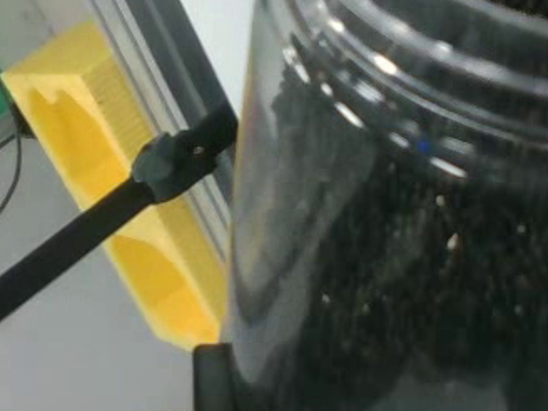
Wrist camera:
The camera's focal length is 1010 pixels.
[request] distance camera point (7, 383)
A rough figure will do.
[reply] It's about 1.27 metres away.
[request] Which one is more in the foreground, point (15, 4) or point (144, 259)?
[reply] Pretty sure it's point (144, 259).
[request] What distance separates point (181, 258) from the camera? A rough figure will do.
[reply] About 0.78 metres from the camera.
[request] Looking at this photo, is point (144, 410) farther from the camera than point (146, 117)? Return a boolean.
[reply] true
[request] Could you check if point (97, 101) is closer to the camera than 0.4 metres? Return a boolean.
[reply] false
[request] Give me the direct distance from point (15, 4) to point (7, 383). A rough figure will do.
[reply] About 0.80 metres, straight-line.
